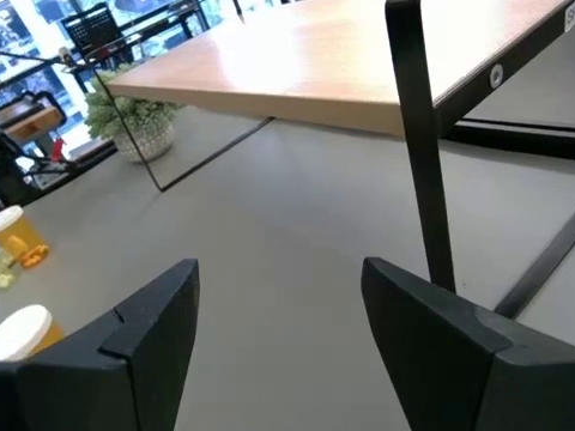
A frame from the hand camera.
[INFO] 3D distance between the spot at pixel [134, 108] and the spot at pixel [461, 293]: 512 millimeters
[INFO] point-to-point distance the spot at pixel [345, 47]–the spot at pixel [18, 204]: 645 millimeters
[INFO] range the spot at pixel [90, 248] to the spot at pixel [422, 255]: 365 millimeters
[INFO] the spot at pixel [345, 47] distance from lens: 201 millimeters
